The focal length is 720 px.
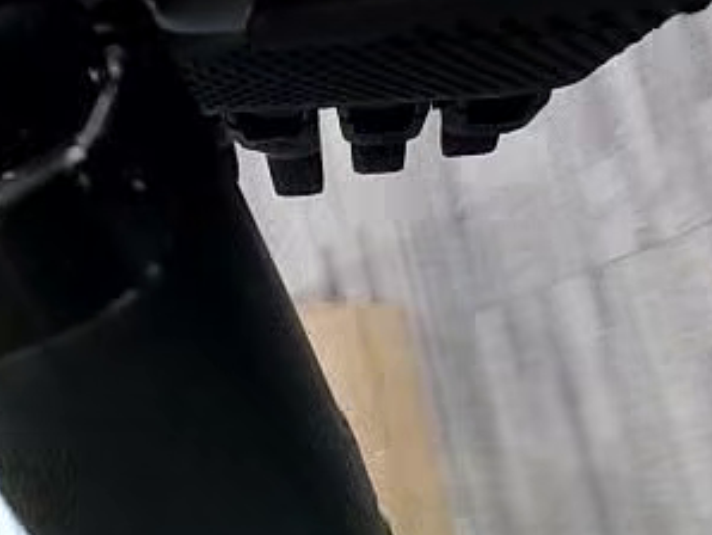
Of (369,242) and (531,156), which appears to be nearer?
(531,156)

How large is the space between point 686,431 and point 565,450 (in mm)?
118

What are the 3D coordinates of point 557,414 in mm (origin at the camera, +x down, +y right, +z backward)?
(150, 199, -722)

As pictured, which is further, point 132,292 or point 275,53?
point 275,53

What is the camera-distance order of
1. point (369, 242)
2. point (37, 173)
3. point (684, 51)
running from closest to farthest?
1. point (37, 173)
2. point (684, 51)
3. point (369, 242)

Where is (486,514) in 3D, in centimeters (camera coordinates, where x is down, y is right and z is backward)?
(27.4, 14.0, -77.1)

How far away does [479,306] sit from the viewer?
0.80 metres

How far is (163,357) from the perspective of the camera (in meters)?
0.06

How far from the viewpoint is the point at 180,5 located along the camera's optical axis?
6.3 centimetres

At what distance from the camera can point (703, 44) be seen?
2.133 feet

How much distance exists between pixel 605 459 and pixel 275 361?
689mm

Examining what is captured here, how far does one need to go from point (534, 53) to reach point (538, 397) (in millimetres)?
697

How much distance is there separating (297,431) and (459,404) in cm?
76.5

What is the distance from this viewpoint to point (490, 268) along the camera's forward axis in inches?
31.02

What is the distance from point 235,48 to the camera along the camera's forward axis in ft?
0.23

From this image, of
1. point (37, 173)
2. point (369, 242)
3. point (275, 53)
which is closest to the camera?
point (37, 173)

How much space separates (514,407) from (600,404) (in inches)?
3.72

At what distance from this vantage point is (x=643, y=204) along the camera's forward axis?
0.68 meters

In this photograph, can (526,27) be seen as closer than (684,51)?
Yes

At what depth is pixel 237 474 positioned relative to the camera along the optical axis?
61mm

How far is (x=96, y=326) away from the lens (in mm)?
53

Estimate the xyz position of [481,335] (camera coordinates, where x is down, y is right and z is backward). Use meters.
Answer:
(0.077, 0.133, -0.792)
